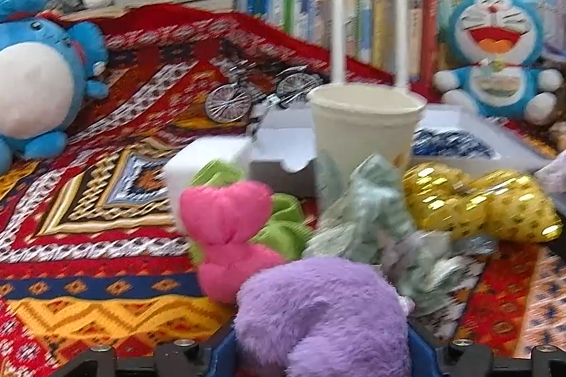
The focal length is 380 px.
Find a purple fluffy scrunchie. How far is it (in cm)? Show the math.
Pixel: (323, 322)
Endpoints: (236, 334), (406, 334)
Apparent size = 406 - 236 = 170 px
Real size ≈ 5.7 cm
Depth = focal length · real size / apparent size = 380 · 5.7 / 170 = 12.7 cm
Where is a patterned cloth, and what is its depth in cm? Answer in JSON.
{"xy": [67, 254], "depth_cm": 23.2}
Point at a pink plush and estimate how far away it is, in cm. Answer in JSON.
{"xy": [221, 218], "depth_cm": 17.0}
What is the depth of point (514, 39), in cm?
51.5
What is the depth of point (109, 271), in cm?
21.9
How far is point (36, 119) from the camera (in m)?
0.377
